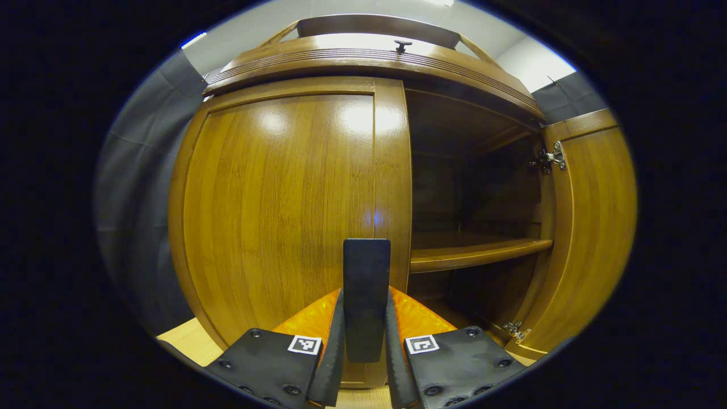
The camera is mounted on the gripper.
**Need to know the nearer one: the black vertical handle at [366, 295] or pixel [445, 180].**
black vertical handle at [366, 295]

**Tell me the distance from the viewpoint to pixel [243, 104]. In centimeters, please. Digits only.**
15

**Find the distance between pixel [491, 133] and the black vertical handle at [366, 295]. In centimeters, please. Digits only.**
37

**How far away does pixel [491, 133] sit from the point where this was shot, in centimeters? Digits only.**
26

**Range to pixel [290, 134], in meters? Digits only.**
0.15

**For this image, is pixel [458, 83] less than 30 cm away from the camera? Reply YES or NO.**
YES

